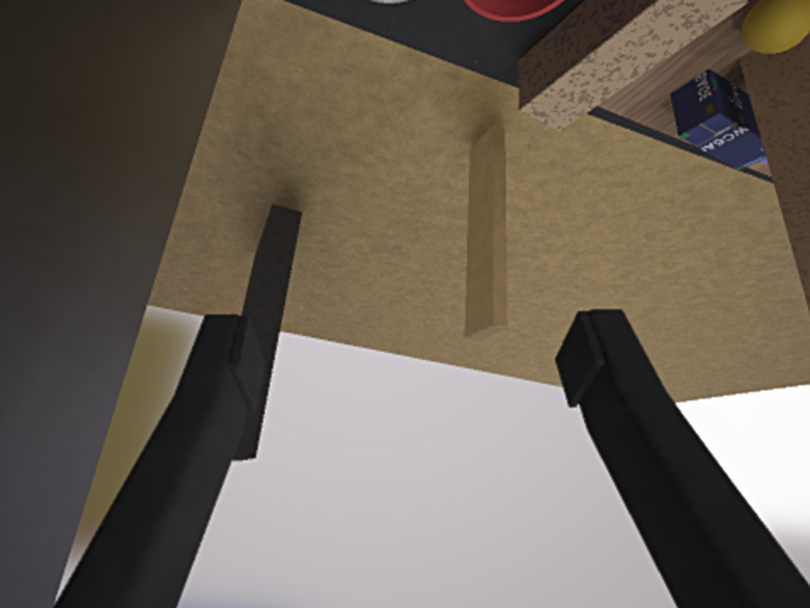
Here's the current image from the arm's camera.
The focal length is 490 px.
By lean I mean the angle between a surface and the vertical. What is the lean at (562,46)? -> 0°
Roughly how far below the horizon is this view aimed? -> 21°
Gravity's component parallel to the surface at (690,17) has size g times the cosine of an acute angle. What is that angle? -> 90°
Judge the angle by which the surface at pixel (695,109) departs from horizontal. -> 90°
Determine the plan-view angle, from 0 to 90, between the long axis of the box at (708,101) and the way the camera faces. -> 62°
